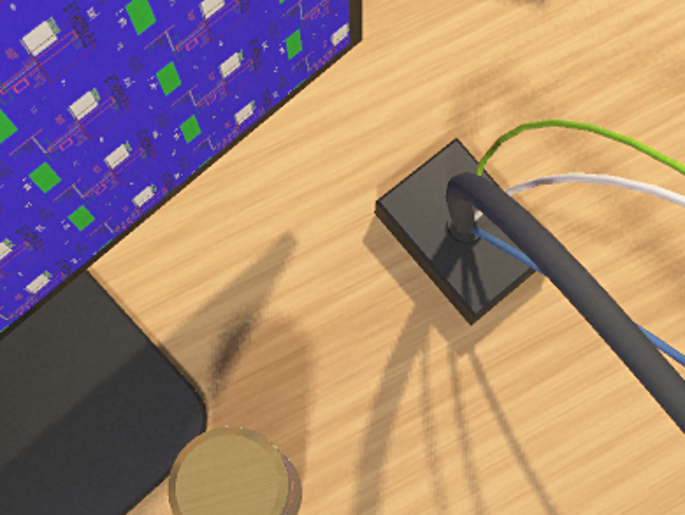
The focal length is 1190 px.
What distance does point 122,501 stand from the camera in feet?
2.164

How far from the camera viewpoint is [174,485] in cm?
53.9

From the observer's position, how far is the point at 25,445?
2.189 feet

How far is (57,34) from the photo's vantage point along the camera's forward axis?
380 mm

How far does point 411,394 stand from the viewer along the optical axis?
0.679 m

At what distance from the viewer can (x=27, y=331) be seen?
68.1 cm

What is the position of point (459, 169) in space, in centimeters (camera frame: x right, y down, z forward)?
(6.7, -5.0, 67.7)

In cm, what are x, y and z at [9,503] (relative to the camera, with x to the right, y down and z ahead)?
(-17.6, 13.1, 66.1)

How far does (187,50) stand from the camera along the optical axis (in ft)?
1.496

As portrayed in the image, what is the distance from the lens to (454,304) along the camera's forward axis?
68.4cm

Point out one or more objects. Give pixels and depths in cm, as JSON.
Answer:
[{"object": "can", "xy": [234, 489], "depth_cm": 53.8}]
